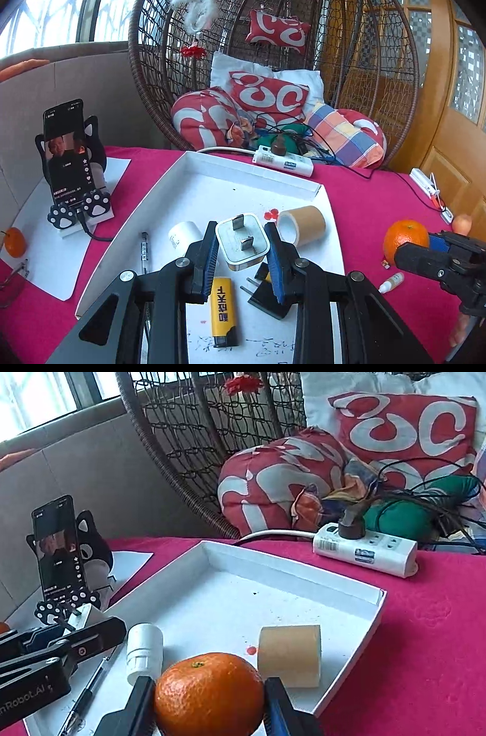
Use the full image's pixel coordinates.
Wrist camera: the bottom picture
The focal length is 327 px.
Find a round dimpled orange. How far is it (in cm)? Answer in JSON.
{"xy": [210, 701], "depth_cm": 9.9}
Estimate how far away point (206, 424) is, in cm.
62.5
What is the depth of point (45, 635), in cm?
20.2
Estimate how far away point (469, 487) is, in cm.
44.9
